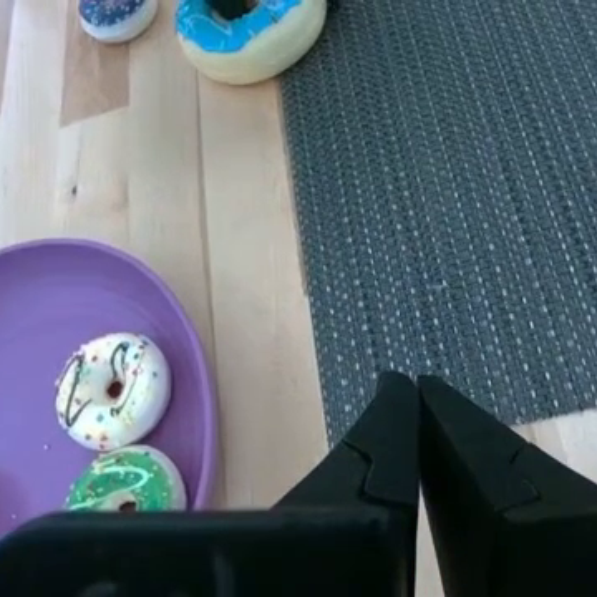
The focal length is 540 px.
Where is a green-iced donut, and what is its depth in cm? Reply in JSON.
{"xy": [131, 481], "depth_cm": 19.7}
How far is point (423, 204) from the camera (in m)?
0.234
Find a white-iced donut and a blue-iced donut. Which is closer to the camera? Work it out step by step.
White-iced donut: at (113, 387), depth ≈ 21.9 cm
Blue-iced donut: at (246, 48), depth ≈ 26.3 cm
Compare the depths: 21.9 < 26.3
Closer: white-iced donut
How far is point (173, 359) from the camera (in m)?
0.227
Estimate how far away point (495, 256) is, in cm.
21.8
